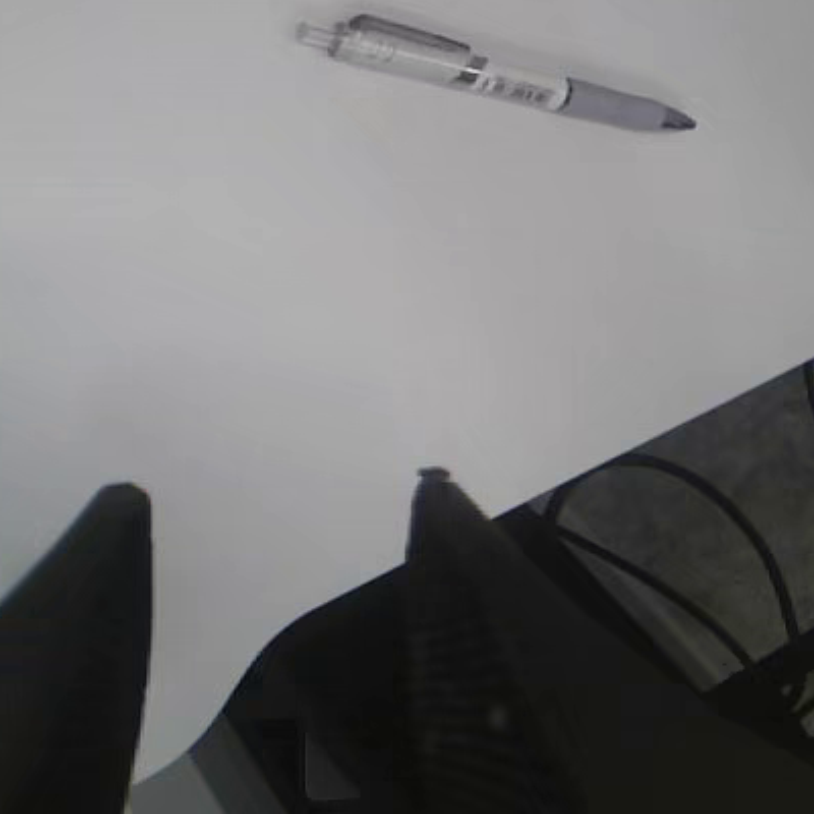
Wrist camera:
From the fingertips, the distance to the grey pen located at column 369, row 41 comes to 0.224 metres.
